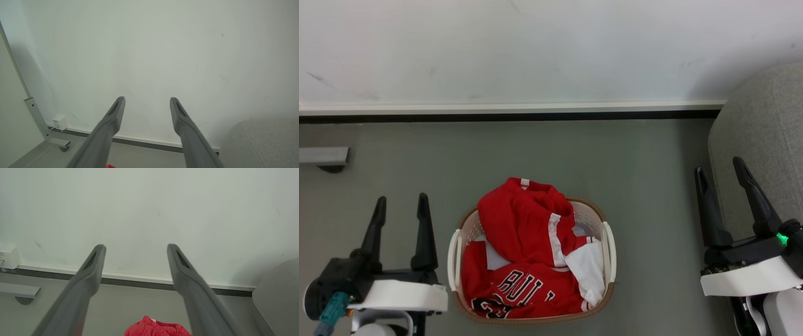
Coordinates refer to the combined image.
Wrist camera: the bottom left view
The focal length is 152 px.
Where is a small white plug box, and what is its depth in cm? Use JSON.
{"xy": [6, 255], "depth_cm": 59.5}
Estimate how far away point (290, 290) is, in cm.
44.6
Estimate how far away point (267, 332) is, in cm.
50.9
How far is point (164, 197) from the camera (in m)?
0.52
